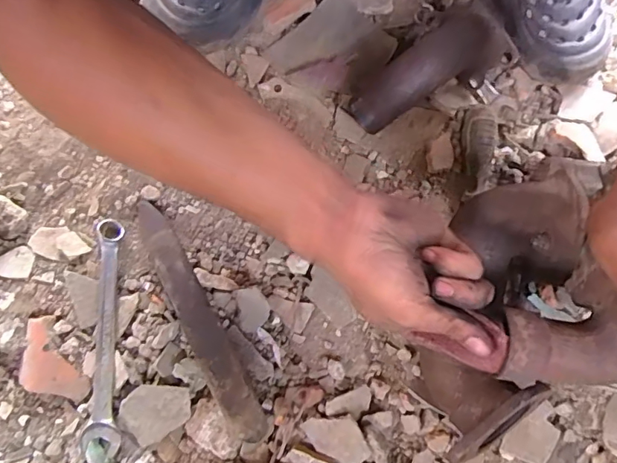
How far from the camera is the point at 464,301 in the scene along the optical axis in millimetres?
328

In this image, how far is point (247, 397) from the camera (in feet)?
1.23

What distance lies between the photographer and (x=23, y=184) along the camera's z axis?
0.46m

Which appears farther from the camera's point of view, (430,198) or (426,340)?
(430,198)

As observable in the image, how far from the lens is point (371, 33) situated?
0.53 meters

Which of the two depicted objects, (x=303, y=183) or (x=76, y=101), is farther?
(x=303, y=183)

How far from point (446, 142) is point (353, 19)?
168mm

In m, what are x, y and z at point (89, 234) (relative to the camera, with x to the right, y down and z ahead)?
(-0.211, 0.003, 0.451)

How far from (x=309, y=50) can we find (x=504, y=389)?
0.37 metres

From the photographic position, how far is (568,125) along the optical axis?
498mm

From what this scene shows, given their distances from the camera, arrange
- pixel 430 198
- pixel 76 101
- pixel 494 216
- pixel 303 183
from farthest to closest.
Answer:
pixel 430 198
pixel 494 216
pixel 303 183
pixel 76 101

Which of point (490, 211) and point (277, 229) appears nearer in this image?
point (277, 229)

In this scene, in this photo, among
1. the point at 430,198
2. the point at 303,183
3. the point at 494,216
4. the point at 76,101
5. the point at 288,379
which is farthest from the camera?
the point at 430,198

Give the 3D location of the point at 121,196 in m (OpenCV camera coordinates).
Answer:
(-0.183, -0.033, 0.460)

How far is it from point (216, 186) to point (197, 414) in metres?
0.23

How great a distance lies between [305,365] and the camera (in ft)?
1.44

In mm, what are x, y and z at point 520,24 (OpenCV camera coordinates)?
(205, -202, 500)

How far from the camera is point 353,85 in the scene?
19.86 inches

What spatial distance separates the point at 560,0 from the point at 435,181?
210mm

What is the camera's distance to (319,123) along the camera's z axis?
503 millimetres

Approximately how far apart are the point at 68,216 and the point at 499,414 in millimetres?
413

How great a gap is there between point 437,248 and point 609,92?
1.089ft

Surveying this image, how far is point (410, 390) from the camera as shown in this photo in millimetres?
434
